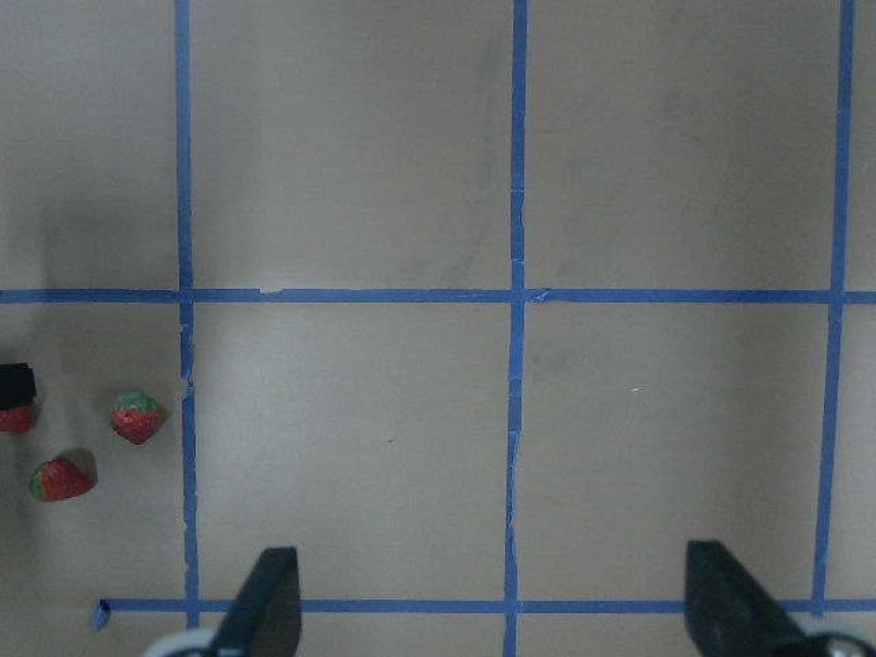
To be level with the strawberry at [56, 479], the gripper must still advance two hundred seventy-eight millimetres.
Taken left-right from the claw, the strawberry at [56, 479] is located two hundred eighty-six millimetres left.
